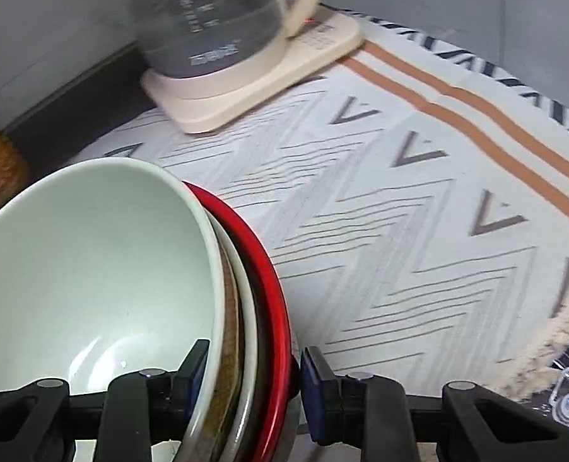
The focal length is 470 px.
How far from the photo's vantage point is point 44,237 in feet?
0.57

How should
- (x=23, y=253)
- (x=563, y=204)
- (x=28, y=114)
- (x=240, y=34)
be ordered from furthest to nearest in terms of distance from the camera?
(x=28, y=114) > (x=240, y=34) > (x=563, y=204) > (x=23, y=253)

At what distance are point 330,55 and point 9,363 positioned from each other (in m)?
0.39

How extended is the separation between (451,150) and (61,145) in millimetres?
403

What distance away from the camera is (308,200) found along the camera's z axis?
350 mm

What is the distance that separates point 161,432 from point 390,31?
0.48 m

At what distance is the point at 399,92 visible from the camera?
0.40 meters

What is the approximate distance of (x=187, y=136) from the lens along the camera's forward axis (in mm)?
434

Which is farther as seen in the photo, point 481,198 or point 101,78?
point 101,78

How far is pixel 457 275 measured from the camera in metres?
0.28

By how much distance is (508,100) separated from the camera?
0.36m

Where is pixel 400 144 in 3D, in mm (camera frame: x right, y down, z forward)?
(92, -68, 359)

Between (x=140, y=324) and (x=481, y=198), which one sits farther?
(x=481, y=198)

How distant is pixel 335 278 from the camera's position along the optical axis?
1.001 feet

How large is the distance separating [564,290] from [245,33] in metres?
0.33

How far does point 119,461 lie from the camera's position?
6.1 cm

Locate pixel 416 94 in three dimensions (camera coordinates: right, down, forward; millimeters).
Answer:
(119, -122, 397)

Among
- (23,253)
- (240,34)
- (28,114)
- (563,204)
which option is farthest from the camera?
(28,114)

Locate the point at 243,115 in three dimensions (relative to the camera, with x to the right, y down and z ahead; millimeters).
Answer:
(-38, -109, 431)

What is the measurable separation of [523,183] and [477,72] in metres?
0.14

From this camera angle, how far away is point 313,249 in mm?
322

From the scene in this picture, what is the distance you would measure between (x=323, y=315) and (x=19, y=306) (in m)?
0.18
